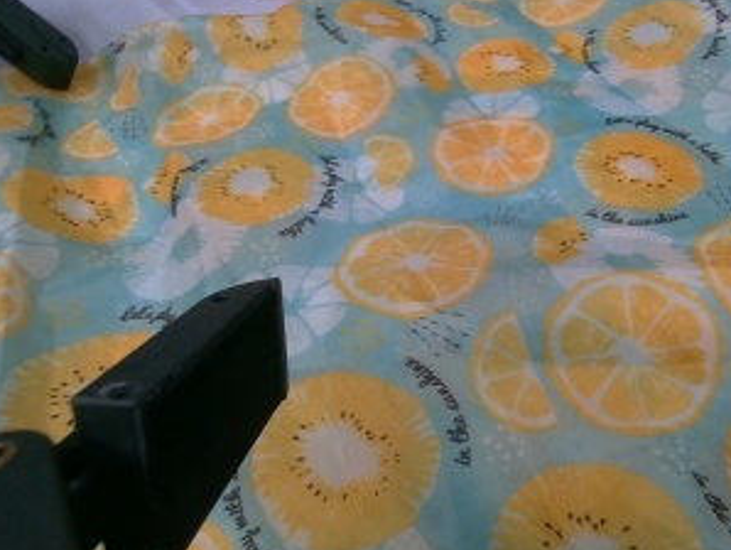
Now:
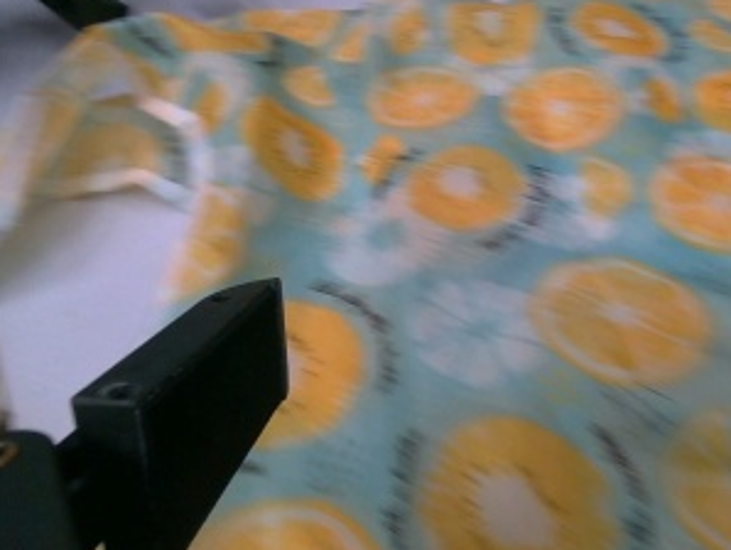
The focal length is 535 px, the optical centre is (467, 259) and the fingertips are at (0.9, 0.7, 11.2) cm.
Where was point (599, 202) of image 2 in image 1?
[388, 174]
